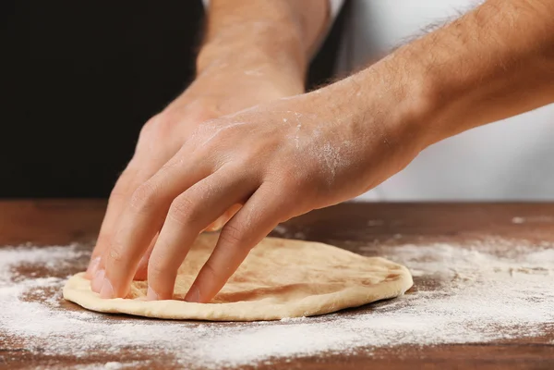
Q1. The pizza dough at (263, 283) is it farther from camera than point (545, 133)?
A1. no

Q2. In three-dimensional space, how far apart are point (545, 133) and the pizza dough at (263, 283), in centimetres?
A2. Estimated: 34.6 centimetres.

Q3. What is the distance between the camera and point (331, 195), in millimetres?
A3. I'd estimate 498 millimetres.

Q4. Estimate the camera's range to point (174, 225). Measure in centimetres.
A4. About 47.9 centimetres from the camera.

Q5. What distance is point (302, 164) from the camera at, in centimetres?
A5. About 48.9 centimetres from the camera.

